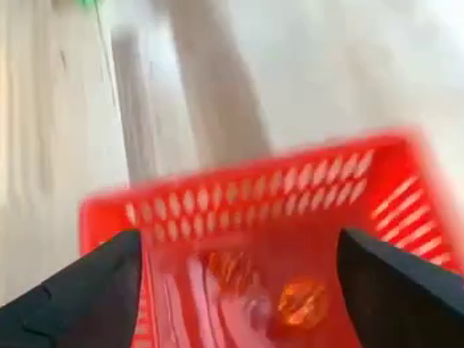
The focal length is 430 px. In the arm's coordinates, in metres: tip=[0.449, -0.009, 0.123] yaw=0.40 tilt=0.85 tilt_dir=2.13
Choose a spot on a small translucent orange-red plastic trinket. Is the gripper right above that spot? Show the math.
Small translucent orange-red plastic trinket: pixel (305, 300)
Spot straight below the gripper: (269, 318)
Offset right in the image ≈ 0.019 m
Offset up in the image ≈ 0.008 m
Image right, in the arm's axes = (cos(yaw), sin(yaw)) = (cos(0.40), sin(0.40)) = (0.921, 0.389)
Image up, in the arm's axes = (-sin(yaw), cos(yaw)) = (-0.389, 0.921)
Move = offset right · image right + offset up · image up = 0.019 · (0.921, 0.389) + 0.008 · (-0.389, 0.921) = (0.014, 0.015) m
Target = tip + move = (0.449, -0.009) + (0.014, 0.015) = (0.463, 0.006) m
Length of the move = √(0.014² + 0.015²) = 0.021 m
Lined up (within 0.02 m)? 0.021 ≥ 0.02, so no
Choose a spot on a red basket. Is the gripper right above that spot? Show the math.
Red basket: pixel (269, 207)
Spot straight below the gripper: (269, 318)
Offset right in the image ≈ 0.005 m
Offset up in the image ≈ 0.052 m
Image right, in the arm's axes = (cos(yaw), sin(yaw)) = (cos(0.40), sin(0.40)) = (0.921, 0.389)
Image up, in the arm's axes = (-sin(yaw), cos(yaw)) = (-0.389, 0.921)
Move = offset right · image right + offset up · image up = 0.005 · (0.921, 0.389) + 0.052 · (-0.389, 0.921) = (-0.016, 0.050) m
Target = tip + move = (0.449, -0.009) + (-0.016, 0.050) = (0.433, 0.041) m
Length of the move = √((-0.016)² + 0.050²) = 0.052 m
Lined up (within 0.02 m)? 0.052 ≥ 0.02, so no
